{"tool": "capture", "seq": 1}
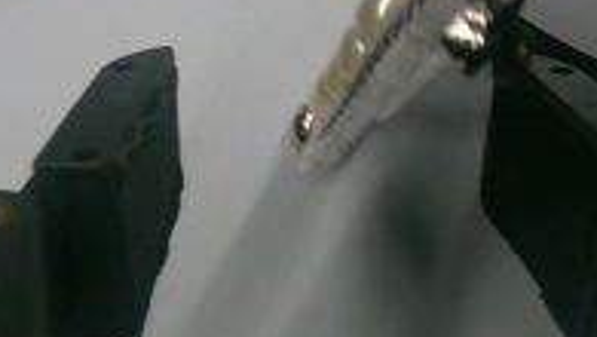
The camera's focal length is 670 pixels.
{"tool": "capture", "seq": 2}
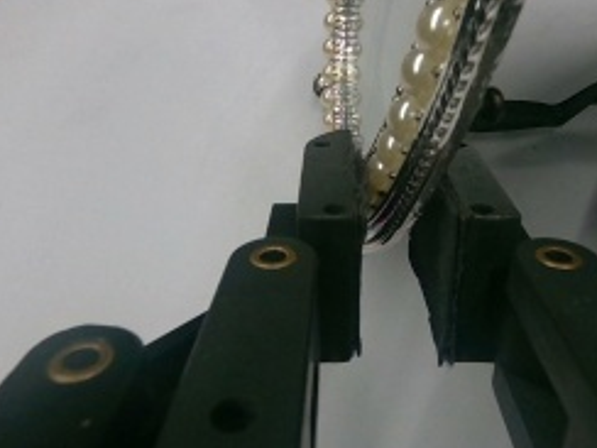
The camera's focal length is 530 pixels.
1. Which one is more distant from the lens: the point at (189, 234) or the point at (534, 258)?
The point at (189, 234) is the more distant one.
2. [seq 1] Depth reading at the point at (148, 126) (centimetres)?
8.9 cm.
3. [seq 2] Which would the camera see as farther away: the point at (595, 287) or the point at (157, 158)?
The point at (157, 158) is the farther one.
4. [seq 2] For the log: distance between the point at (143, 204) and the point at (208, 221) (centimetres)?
About 3.0 cm, straight-line.
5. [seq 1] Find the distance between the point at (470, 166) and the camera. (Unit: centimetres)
Looks like 14.5 cm.
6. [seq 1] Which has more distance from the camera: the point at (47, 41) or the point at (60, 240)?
the point at (47, 41)
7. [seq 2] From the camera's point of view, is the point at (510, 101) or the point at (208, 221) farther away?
The point at (208, 221) is more distant.
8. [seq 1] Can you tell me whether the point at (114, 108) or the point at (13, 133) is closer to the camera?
The point at (114, 108) is closer.
